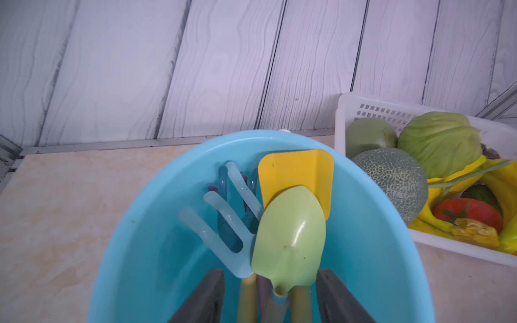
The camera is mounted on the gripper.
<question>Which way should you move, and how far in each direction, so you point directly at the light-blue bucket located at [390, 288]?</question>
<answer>9.3 cm to the right and 4.4 cm down</answer>
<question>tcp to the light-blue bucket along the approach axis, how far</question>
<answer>1.9 cm</answer>
